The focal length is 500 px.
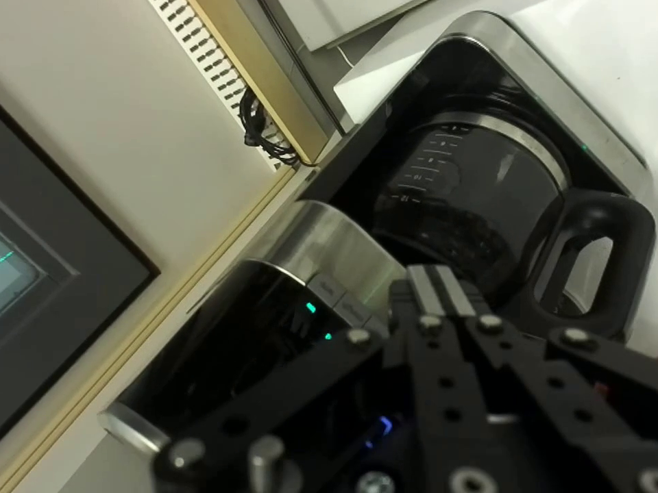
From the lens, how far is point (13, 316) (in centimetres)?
48.5

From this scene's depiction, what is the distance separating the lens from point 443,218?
0.317 meters

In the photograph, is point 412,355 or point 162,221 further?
point 162,221

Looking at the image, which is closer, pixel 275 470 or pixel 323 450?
pixel 275 470

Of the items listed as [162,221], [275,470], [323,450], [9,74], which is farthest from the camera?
[162,221]

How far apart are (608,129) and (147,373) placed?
350 millimetres

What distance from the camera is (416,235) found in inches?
12.31

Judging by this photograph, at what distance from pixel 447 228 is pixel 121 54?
1.356 ft

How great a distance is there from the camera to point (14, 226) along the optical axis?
0.478 metres

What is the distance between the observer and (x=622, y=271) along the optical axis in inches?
11.84

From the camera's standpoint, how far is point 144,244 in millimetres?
559

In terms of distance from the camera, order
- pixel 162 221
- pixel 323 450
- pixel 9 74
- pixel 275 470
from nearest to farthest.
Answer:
pixel 275 470 < pixel 323 450 < pixel 9 74 < pixel 162 221

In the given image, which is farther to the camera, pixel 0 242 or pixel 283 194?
pixel 283 194

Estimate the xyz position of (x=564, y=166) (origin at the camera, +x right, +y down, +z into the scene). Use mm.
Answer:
(166, -56, 351)

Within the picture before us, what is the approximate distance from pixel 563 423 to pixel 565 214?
0.949ft

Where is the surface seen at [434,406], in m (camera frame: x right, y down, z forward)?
(0.019, 0.029, 0.091)

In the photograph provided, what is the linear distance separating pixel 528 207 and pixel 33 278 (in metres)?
0.454

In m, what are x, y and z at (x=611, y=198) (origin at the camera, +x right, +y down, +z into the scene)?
(0.189, -0.032, 0.333)

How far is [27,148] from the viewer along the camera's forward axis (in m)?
0.480

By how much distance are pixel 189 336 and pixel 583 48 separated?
1.053 feet

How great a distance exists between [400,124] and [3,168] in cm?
36.4

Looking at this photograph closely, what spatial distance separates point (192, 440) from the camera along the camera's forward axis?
0.290ft

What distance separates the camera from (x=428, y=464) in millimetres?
76
